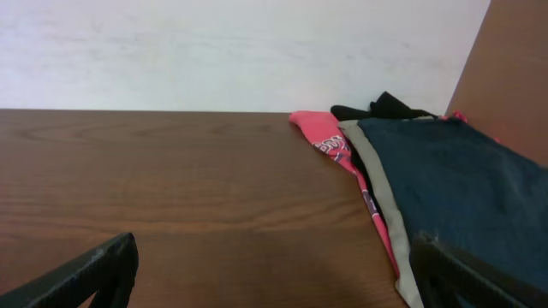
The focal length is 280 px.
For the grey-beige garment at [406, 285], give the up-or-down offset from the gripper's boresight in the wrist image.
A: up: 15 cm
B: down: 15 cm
B

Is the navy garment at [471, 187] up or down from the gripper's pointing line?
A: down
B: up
A

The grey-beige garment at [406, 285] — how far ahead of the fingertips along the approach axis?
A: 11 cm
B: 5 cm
A

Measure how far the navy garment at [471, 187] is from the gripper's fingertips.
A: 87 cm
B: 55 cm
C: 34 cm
C

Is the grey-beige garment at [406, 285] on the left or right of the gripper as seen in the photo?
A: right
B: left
A

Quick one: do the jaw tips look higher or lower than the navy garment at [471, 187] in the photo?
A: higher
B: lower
B

